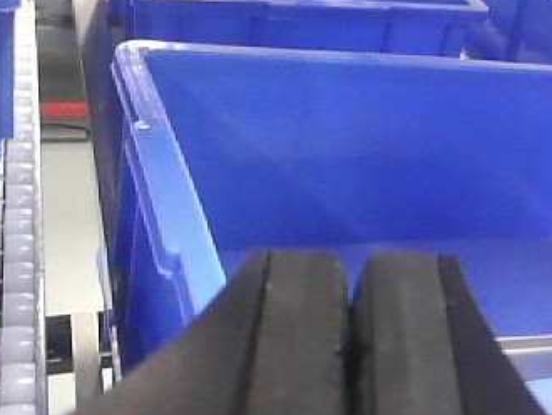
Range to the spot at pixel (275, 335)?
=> 99 millimetres
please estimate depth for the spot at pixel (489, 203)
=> 726 millimetres
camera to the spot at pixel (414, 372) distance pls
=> 92 millimetres
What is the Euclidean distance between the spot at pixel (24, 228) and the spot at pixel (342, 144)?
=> 243 millimetres
